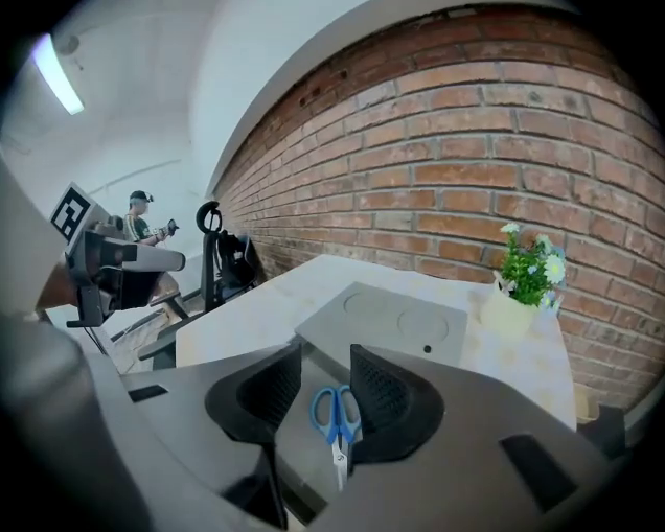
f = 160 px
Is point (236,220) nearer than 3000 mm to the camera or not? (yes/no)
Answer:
Yes.
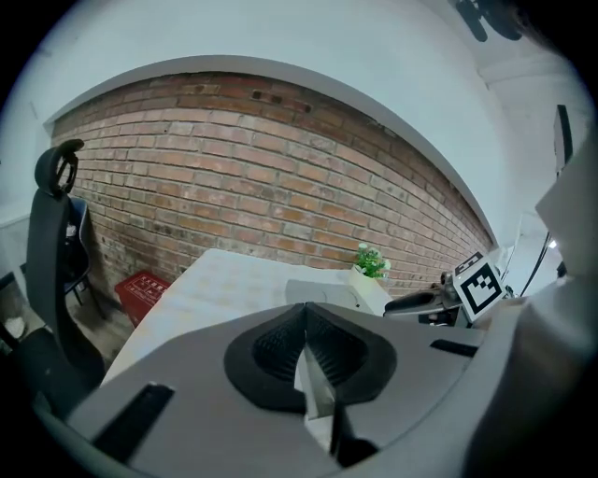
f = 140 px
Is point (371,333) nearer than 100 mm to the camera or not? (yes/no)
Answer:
Yes.
